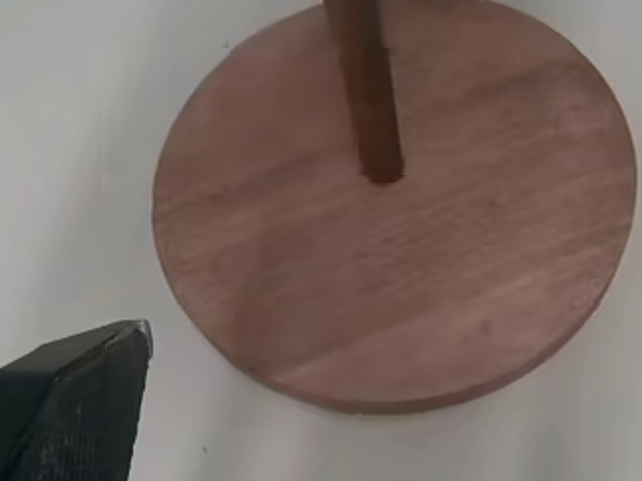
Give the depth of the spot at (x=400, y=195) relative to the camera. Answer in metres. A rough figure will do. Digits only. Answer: 0.22
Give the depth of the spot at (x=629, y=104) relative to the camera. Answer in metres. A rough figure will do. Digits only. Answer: 0.23
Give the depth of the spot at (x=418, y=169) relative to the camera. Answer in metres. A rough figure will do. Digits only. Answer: 0.22
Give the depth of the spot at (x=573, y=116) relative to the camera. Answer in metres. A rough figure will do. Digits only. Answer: 0.22
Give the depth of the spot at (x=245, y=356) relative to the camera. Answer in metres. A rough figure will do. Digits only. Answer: 0.20
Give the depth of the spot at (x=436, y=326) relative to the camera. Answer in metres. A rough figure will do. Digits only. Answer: 0.20
